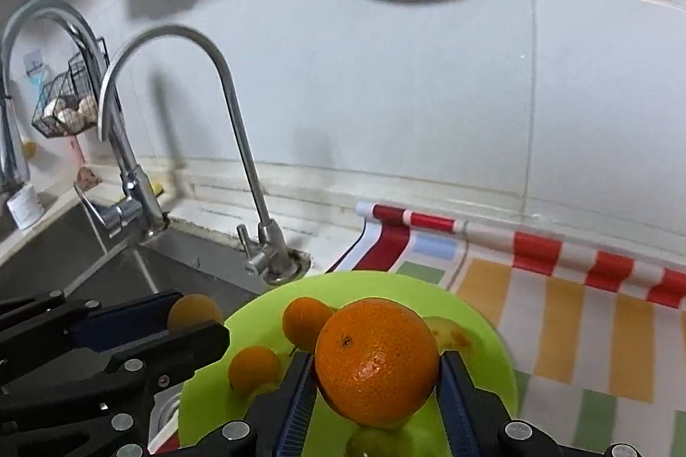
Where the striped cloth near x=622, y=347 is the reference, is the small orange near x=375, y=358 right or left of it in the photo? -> left
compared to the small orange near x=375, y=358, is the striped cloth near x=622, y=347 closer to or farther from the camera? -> farther
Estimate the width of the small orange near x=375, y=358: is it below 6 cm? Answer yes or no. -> yes
